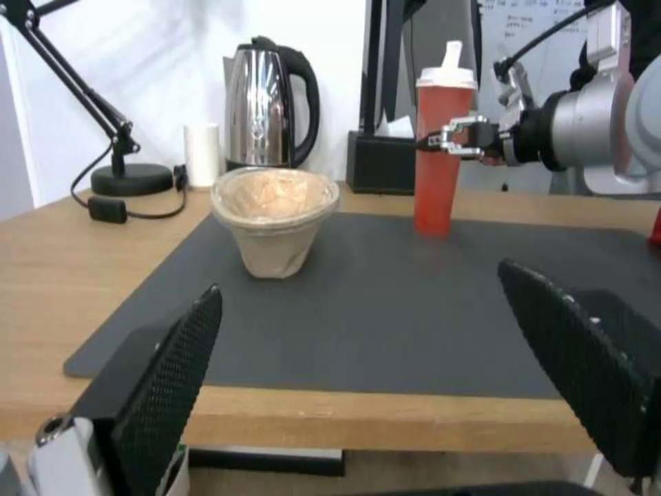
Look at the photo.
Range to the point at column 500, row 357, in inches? About 10 inches from the camera.
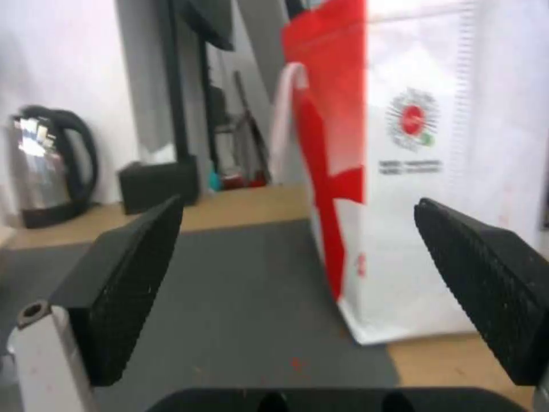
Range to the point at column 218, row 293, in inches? About 17 inches from the camera.
